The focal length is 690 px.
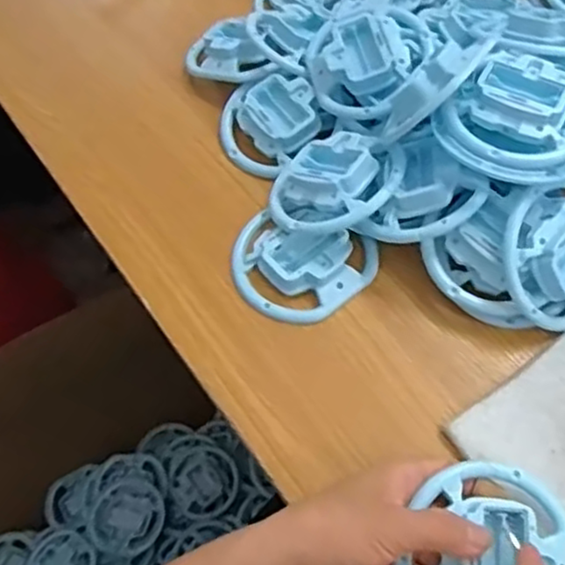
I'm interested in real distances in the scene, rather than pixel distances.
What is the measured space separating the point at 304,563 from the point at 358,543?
0.028 metres

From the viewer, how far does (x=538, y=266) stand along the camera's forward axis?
1.412ft

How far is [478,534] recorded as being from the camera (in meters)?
0.352

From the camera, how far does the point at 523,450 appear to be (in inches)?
16.16

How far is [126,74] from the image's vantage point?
629 mm

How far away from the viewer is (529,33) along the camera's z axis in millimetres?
475

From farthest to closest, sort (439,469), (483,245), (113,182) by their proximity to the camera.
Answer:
(113,182)
(483,245)
(439,469)

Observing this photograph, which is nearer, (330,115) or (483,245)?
(483,245)

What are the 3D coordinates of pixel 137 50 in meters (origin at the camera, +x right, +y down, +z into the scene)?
(-0.132, -0.216, 0.641)

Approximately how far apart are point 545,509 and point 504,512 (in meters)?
0.029

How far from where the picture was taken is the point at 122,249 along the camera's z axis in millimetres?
519

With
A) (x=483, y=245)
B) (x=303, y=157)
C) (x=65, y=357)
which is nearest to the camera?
(x=483, y=245)

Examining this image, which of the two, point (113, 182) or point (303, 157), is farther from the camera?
point (113, 182)

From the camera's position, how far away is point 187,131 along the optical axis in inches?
22.78

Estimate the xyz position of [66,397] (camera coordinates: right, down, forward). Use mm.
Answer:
(-291, 154, 1003)

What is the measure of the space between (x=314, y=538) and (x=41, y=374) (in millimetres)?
693

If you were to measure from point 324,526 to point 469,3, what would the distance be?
0.485 m

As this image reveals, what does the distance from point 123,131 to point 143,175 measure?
2.00 inches

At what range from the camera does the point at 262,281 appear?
502 millimetres

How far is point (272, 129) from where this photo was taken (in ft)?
1.748

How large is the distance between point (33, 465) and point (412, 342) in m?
0.744

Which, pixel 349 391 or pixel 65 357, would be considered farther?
pixel 65 357

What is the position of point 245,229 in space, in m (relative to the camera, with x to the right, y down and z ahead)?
(-0.026, -0.040, 0.516)
